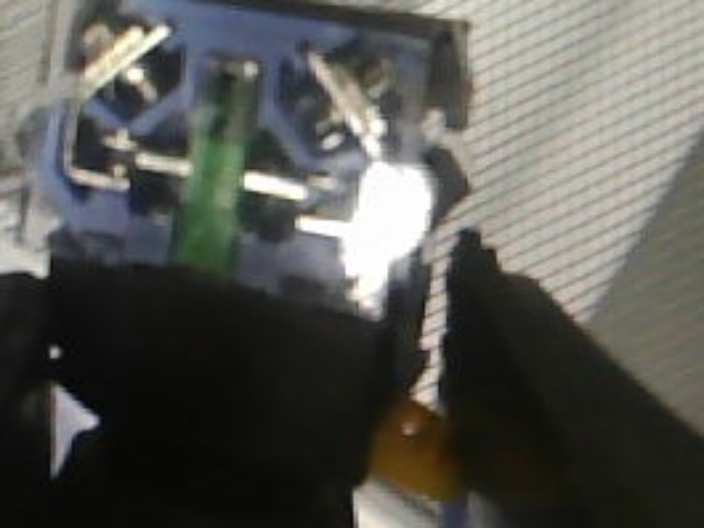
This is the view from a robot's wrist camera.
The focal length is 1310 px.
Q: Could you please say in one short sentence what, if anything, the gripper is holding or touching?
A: A blue and black object with a green strip is between the dark jaws, but it isn't clear whether they are touching it.
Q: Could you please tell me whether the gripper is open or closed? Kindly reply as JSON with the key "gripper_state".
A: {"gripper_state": "open"}
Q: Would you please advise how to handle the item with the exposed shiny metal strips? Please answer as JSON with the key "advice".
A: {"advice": "Hold it gently by its outer edges and avoid pressing on or bending the exposed metal strips."}
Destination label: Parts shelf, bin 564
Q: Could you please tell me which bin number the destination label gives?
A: Bin 564
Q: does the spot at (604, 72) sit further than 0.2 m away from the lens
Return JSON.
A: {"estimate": true}
